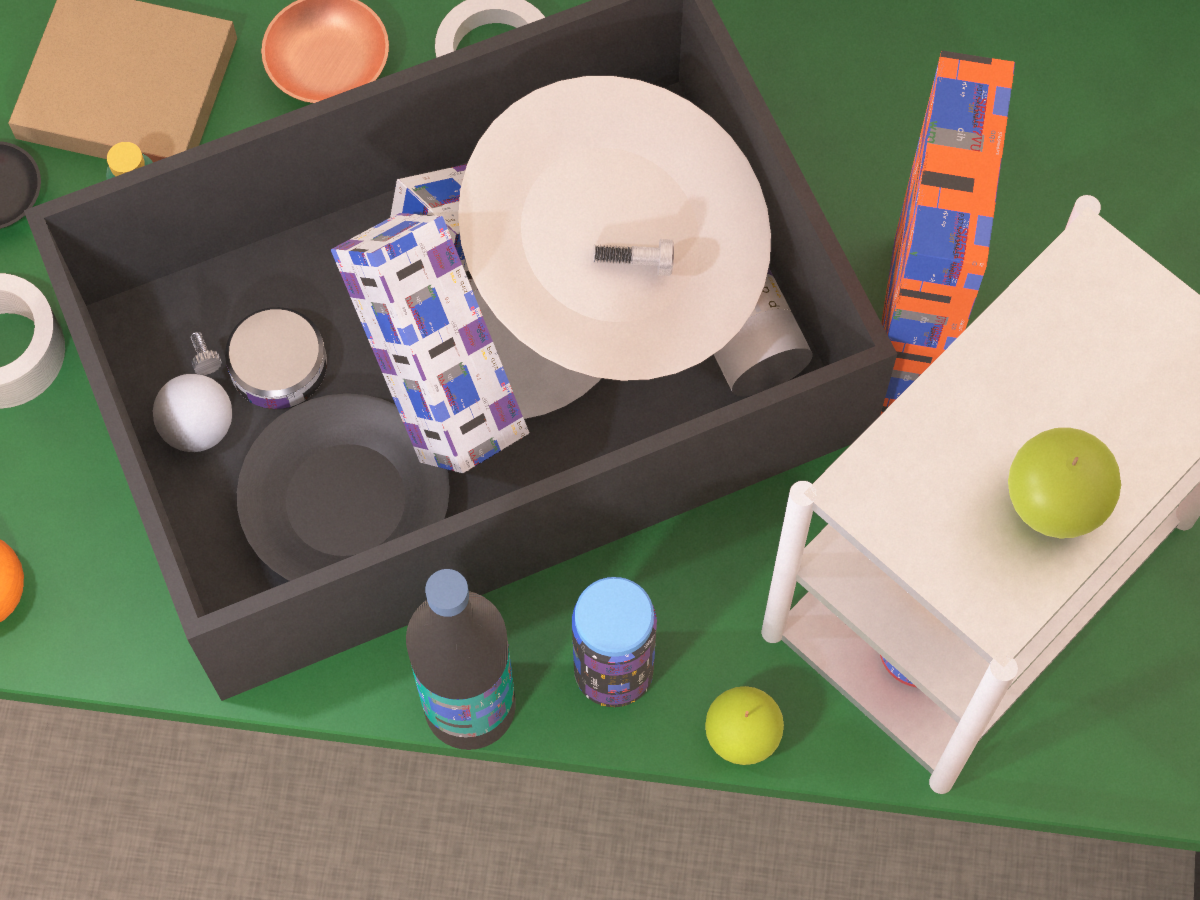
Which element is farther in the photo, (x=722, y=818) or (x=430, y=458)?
(x=722, y=818)

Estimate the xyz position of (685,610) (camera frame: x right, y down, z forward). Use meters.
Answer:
(0.072, 0.135, 1.959)

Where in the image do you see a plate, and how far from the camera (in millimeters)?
(614, 193), 1957 millimeters

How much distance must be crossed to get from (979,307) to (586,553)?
1.367 feet

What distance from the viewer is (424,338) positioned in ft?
6.110

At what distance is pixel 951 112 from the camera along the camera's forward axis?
1.776m

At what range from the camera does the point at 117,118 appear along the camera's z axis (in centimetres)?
210.2

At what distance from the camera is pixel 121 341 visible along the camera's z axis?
6.725ft

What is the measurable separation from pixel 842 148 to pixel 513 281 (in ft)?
1.271

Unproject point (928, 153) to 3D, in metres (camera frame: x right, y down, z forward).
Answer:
(0.248, -0.224, 1.763)

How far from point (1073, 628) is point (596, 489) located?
1.384 ft

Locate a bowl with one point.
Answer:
(324,48)

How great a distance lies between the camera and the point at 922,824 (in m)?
2.715

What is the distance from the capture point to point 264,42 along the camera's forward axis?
2.135m

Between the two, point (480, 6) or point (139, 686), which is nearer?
point (139, 686)

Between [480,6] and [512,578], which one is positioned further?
[480,6]

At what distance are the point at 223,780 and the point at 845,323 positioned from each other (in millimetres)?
1150

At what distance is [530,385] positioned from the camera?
2024 mm

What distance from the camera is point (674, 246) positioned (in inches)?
77.08
